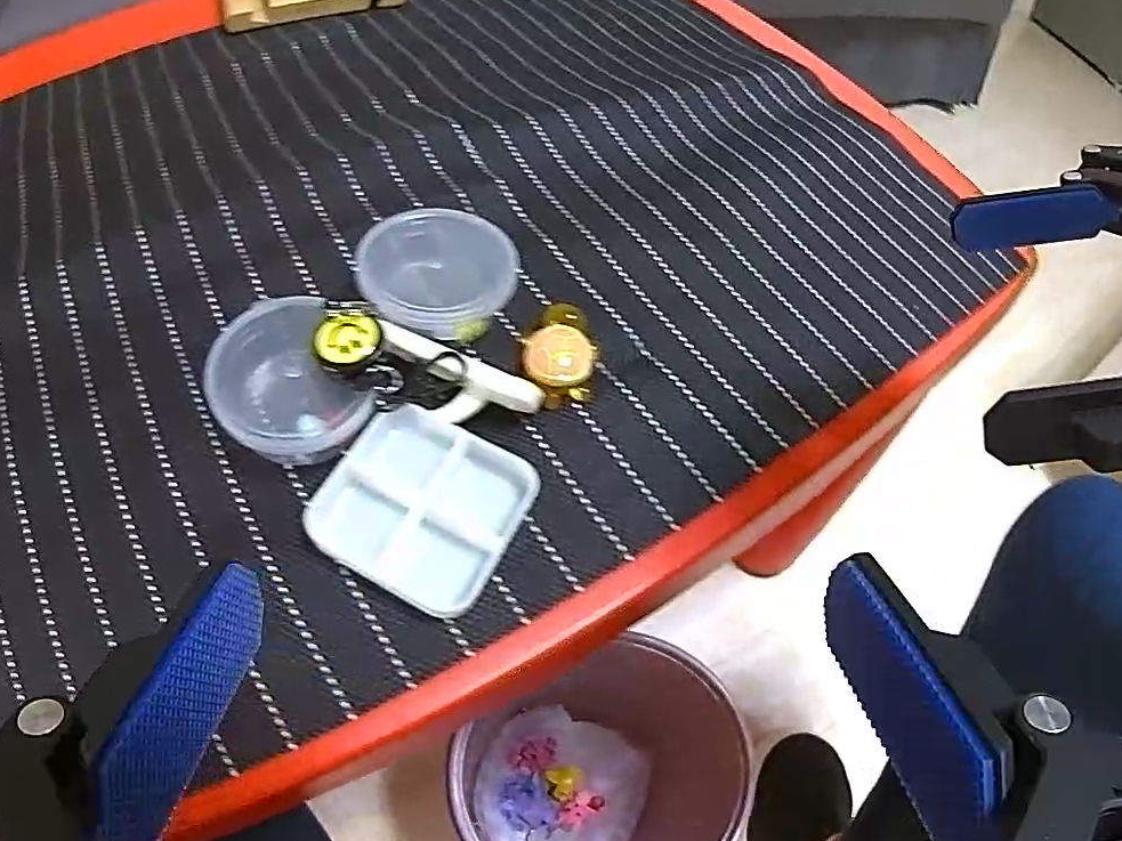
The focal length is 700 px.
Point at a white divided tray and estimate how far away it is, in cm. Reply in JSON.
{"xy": [424, 506], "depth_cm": 21.3}
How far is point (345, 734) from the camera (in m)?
0.177
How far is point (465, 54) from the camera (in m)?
0.407
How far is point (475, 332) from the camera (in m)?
0.264
